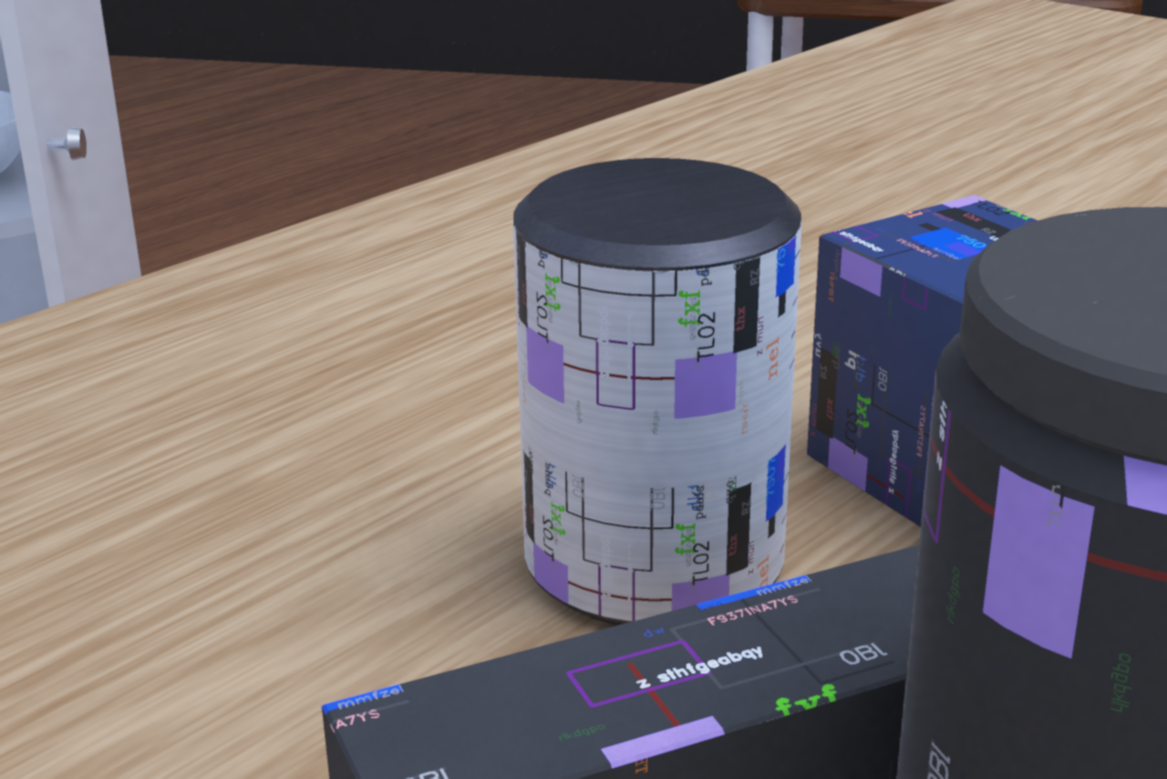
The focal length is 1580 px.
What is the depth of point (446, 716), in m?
0.330
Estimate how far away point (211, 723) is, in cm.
39.1
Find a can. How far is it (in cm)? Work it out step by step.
Location: (655, 382)
Endpoints: (519, 391), (792, 391)
Span in the image = 792 - 519 = 273 px
True span ~ 7.1 cm
Depth = focal length * true span / span in the image = 1580 * 7.1 / 273 = 41.1 cm
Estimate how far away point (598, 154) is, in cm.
78.8
